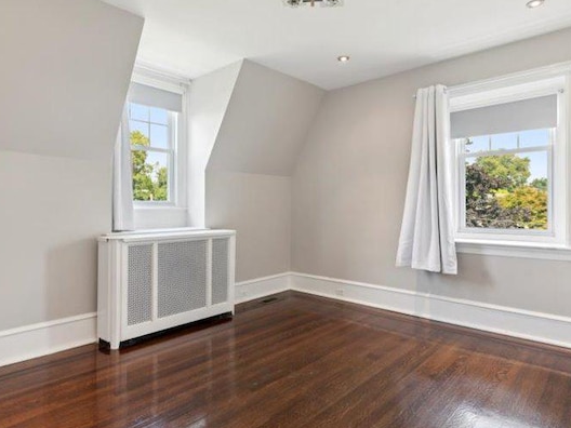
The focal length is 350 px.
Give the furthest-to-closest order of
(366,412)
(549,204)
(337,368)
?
(549,204) → (337,368) → (366,412)

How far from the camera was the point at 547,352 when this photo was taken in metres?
2.75

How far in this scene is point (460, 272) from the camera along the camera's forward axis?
3.38 metres

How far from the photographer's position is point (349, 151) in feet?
13.7

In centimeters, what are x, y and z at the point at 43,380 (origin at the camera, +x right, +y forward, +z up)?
(-156, 229, -108)

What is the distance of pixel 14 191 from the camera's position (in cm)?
255

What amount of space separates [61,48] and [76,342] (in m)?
2.24

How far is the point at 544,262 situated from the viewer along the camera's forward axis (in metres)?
2.95

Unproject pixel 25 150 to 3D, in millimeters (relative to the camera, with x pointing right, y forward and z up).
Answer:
(-1923, 2587, 469)

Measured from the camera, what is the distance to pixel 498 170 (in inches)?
132

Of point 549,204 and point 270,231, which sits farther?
point 270,231

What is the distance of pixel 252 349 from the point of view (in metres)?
2.82

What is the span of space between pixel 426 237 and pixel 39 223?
333cm

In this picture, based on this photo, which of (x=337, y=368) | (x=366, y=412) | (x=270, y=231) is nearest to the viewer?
(x=366, y=412)

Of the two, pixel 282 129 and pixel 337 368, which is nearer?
pixel 337 368

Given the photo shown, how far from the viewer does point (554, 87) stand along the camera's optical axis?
2.98 m

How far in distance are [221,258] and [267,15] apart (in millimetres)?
2218

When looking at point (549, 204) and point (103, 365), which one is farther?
point (549, 204)

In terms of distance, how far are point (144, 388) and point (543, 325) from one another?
310 centimetres

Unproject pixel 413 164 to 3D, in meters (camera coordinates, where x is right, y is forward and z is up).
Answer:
(1.27, 3.49, 0.49)

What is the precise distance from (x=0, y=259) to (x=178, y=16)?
2181 millimetres

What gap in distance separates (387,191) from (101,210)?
2.84 meters

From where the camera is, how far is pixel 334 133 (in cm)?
433
